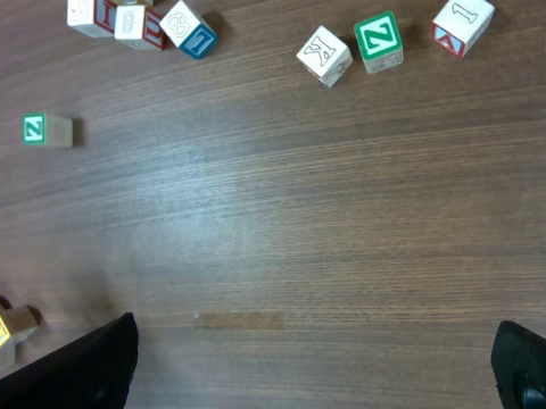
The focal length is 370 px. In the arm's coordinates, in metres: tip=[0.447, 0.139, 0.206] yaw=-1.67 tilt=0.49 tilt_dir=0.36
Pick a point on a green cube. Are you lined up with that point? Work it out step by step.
Green cube: at (34, 130)
Going straight down, the gripper lands at: (375, 248)
Offset right in the image ≈ -0.324 m
Offset up in the image ≈ 0.105 m
Image right, in the arm's axes = (cos(yaw), sin(yaw)) = (cos(-1.67), sin(-1.67)) = (-0.099, -0.995)
Image up, in the arm's axes = (-sin(yaw), cos(yaw)) = (0.995, -0.099)
Move = offset right × image right + offset up × image up = -0.324 × (-0.099, -0.995) + 0.105 × (0.995, -0.099) = (0.137, 0.312) m
Target = tip + move = (0.447, 0.139) + (0.137, 0.312) = (0.584, 0.451) m
Length of the move = √(0.137² + 0.312²) = 0.341 m
Lined up (within 0.02 m)? 0.341 ≥ 0.02, so no
